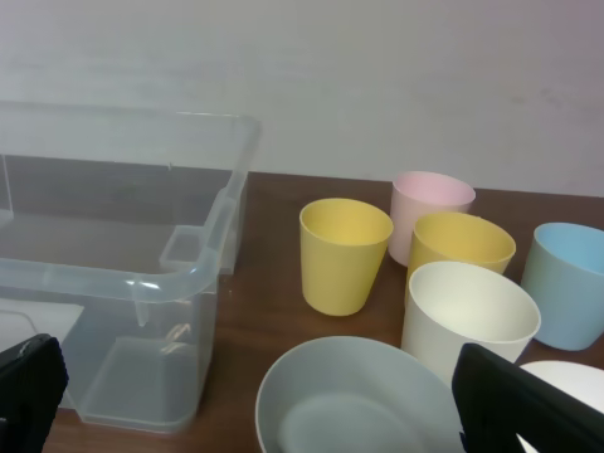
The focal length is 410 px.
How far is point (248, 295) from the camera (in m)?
0.38
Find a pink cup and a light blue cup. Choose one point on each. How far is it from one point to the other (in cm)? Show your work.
Pink cup: pixel (437, 186), depth ≈ 42.0 cm
Light blue cup: pixel (602, 287), depth ≈ 28.0 cm
Offset across the image ≈ 9.8 cm
Depth offset = 42.0 − 28.0 = 14.0 cm
Total distance = √(offset across the image² + depth offset²) = √(9.8² + 14.0²) = 17.1 cm
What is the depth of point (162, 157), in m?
0.41
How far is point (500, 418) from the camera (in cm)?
7.8
